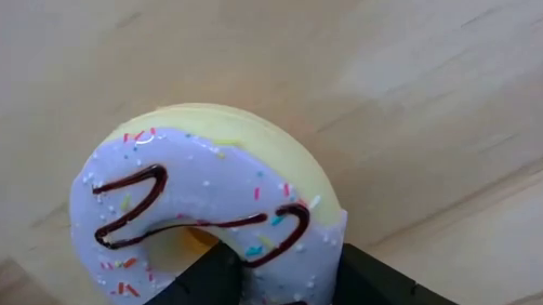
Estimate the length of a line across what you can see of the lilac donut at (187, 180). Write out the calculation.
Actual size ≈ 7.2 cm
Opposite edges: (79, 172), (337, 269)
Size in the image = √((337 − 79)² + (269 − 172)²) = 276 px
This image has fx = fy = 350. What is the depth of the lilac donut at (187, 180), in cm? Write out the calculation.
Depth = focal length × actual size ÷ size in the image = 350 × 7.2 ÷ 276 = 9.1 cm
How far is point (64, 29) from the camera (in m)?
0.11
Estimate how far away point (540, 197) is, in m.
0.12
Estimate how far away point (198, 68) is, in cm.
11.0
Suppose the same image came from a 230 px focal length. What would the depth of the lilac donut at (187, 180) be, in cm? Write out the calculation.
Depth = focal length × actual size ÷ size in the image = 230 × 7.2 ÷ 276 = 6.0 cm
